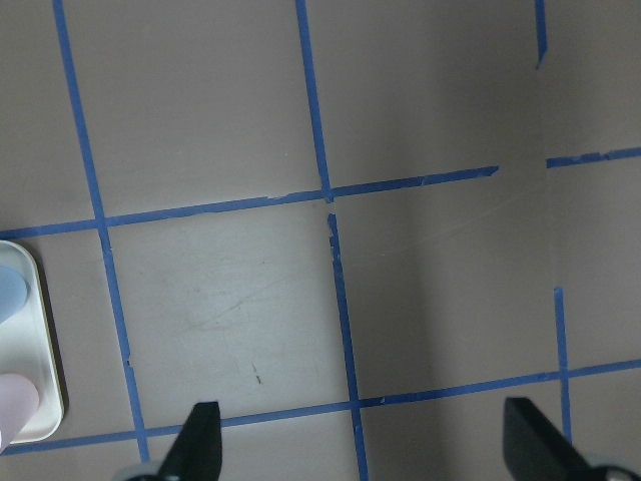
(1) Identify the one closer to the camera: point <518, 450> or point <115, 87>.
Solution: Point <518, 450>
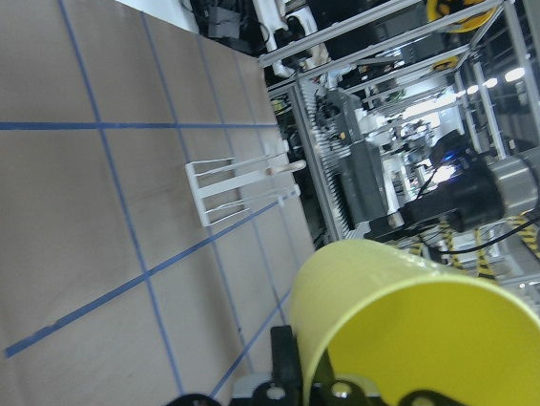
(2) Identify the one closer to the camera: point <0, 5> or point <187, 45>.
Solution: Point <0, 5>
